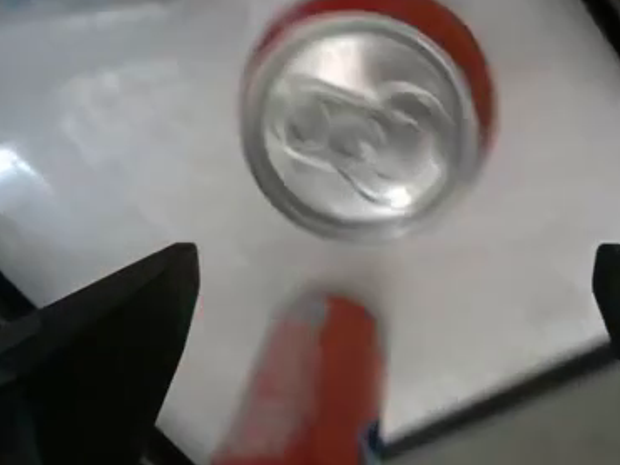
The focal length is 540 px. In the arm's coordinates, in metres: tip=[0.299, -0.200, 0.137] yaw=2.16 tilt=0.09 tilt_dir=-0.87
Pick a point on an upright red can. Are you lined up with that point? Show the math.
Upright red can: at (368, 131)
Going straight down, the gripper lands at: (393, 221)
Gap right in the picture ≈ -0.006 m
Gap up in the picture ≈ 0.022 m
Picture right, in the arm's axes = (cos(yaw), sin(yaw)) = (cos(2.16), sin(2.16)) = (-0.556, 0.831)
Picture up, in the arm's axes = (-sin(yaw), cos(yaw)) = (-0.831, -0.556)
Move = gap right * picture right + gap up * picture up = -0.006 * (-0.556, 0.831) + 0.022 * (-0.831, -0.556) = (-0.015, -0.017) m
New position = tip + move = (0.299, -0.200) + (-0.015, -0.017) = (0.284, -0.217) m
Distance to move = sqrt((-0.015)^2 + (-0.017)^2) = 0.023 m
Lined up (within 0.02 m)? 0.023 >= 0.02, so no
